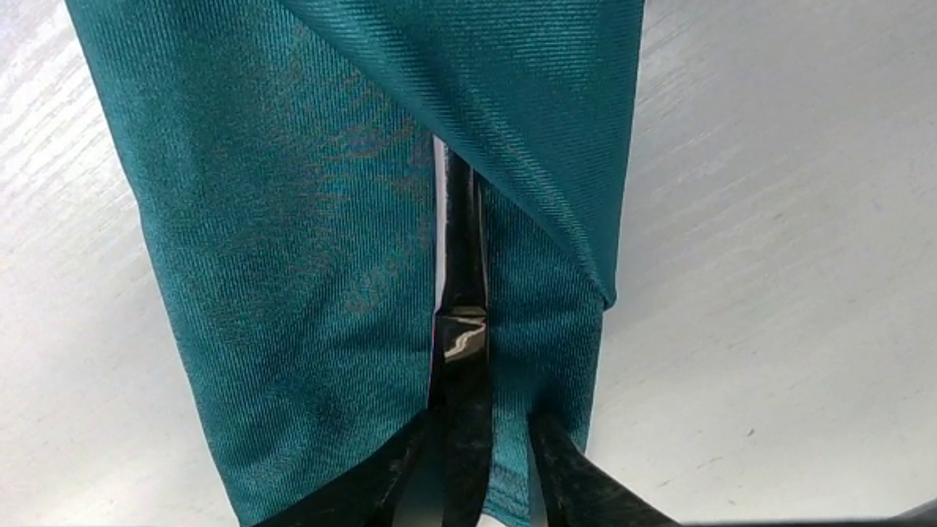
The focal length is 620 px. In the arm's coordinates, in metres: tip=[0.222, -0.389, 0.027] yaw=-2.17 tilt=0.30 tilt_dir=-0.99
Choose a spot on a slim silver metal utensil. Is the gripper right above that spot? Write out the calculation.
Slim silver metal utensil: pixel (461, 338)
Going straight down, the gripper lands at: (484, 420)
Offset right in the picture ~ -0.005 m
Offset up in the picture ~ 0.022 m
Picture right, in the arm's axes = (cos(yaw), sin(yaw)) = (cos(-2.17), sin(-2.17)) = (-0.564, -0.826)
Picture up, in the arm's axes = (-sin(yaw), cos(yaw)) = (0.826, -0.564)
Move = offset right * picture right + offset up * picture up = -0.005 * (-0.564, -0.826) + 0.022 * (0.826, -0.564) = (0.021, -0.008) m
Target = tip + move = (0.222, -0.389) + (0.021, -0.008) = (0.243, -0.397) m
Length of the move = sqrt(0.021**2 + (-0.008)**2) = 0.022 m
Lined up (within 0.02 m)? 0.022 >= 0.02, so no
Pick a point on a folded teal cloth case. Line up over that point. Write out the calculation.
Folded teal cloth case: pixel (283, 251)
Going straight down, the gripper lands at: (484, 420)
Offset right in the picture ~ -0.040 m
Offset up in the picture ~ 0.044 m
Picture right, in the arm's axes = (cos(yaw), sin(yaw)) = (cos(-2.17), sin(-2.17)) = (-0.564, -0.826)
Picture up, in the arm's axes = (-sin(yaw), cos(yaw)) = (0.826, -0.564)
Move = offset right * picture right + offset up * picture up = -0.040 * (-0.564, -0.826) + 0.044 * (0.826, -0.564) = (0.059, 0.008) m
Target = tip + move = (0.222, -0.389) + (0.059, 0.008) = (0.281, -0.381) m
Length of the move = sqrt(0.059**2 + 0.008**2) = 0.060 m
Lined up before moving (within 0.02 m)? 0.060 >= 0.02, so no
